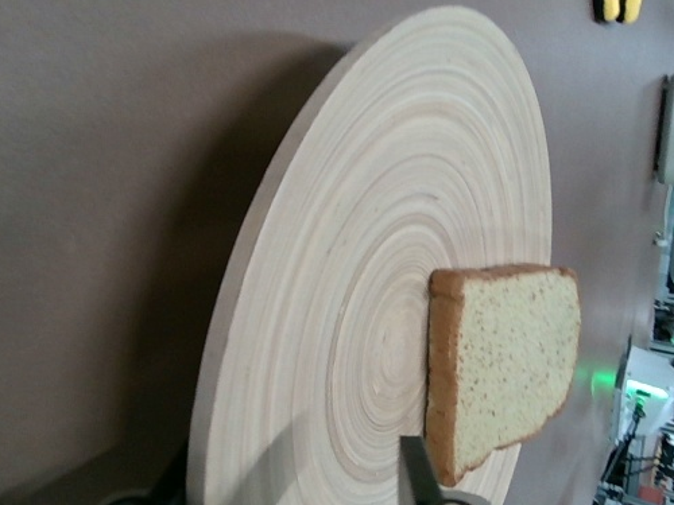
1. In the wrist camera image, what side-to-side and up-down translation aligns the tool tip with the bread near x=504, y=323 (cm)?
The horizontal and vertical correction to target the bread is 10.3 centimeters right and 1.6 centimeters up.
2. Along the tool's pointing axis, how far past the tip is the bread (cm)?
Ignoring sideways offset, the bread is ahead of the fingertips along the gripper's axis by 13.2 centimeters.
